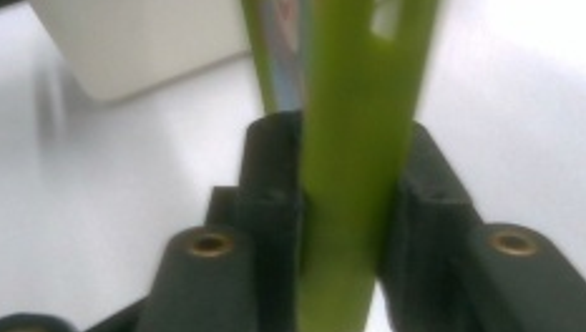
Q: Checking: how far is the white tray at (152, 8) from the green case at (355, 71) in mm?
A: 257
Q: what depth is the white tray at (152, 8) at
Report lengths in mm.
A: 300
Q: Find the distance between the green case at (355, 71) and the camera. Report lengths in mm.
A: 71
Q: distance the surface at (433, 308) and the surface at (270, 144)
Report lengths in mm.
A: 36
